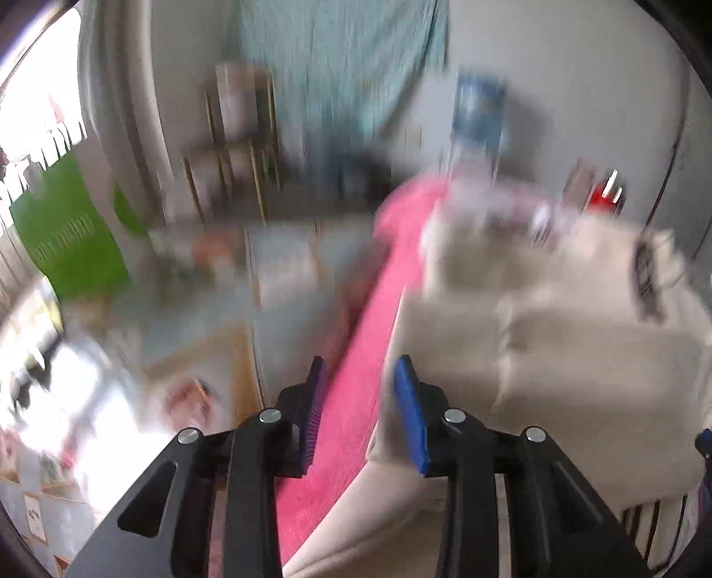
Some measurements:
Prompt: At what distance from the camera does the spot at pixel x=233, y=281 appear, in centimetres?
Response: 26.9 centimetres, roughly.

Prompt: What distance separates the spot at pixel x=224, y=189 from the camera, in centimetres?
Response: Close to 136.8 centimetres.

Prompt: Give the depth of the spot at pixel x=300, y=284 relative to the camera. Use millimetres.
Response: 233 millimetres, roughly.

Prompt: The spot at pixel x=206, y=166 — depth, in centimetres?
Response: Maybe 122.3 centimetres.

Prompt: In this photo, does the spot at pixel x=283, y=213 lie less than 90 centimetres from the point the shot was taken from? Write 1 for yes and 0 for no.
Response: 0

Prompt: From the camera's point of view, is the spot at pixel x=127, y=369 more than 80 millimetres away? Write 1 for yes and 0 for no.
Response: 1

